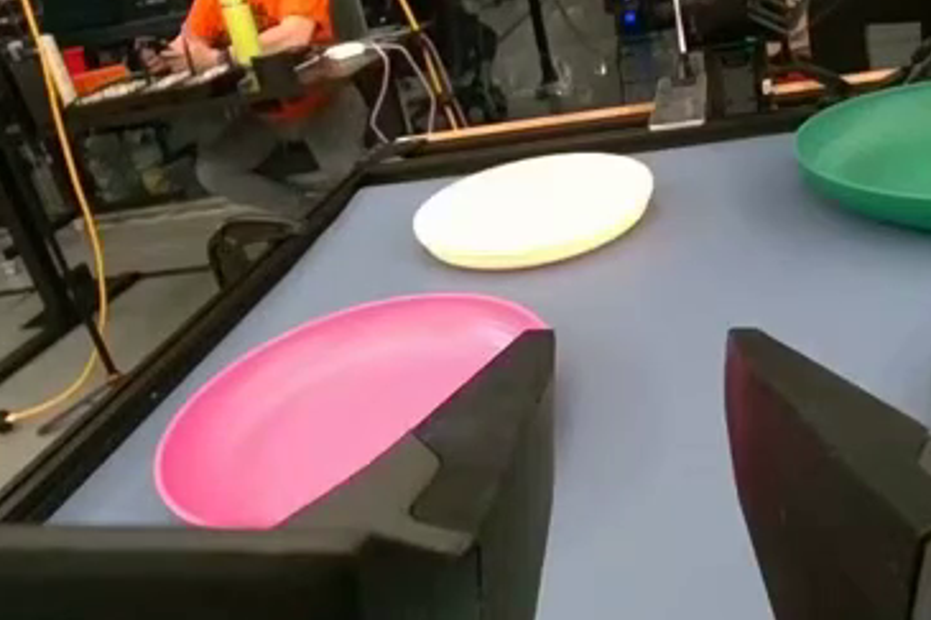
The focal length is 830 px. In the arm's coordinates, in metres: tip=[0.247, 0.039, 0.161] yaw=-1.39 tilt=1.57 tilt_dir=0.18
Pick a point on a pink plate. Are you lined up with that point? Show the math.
Pink plate: at (294, 417)
Where the gripper would land if lowered straight down: below the image
Gap right in the image ~ -0.181 m
Gap up in the image ~ 0.275 m
Image right, in the arm's axes = (cos(yaw), sin(yaw)) = (cos(-1.39), sin(-1.39)) = (0.180, -0.984)
Image up, in the arm's axes = (-sin(yaw), cos(yaw)) = (0.984, 0.180)
Move = gap right * image right + gap up * image up = -0.181 * (0.180, -0.984) + 0.275 * (0.984, 0.180) = (0.238, 0.228) m
Goal = tip + move = (0.247, 0.039) + (0.238, 0.228) = (0.485, 0.267) m
Length of the move = sqrt(0.238**2 + 0.228**2) = 0.330 m
Lined up (within 0.02 m)? 0.330 >= 0.02, so no
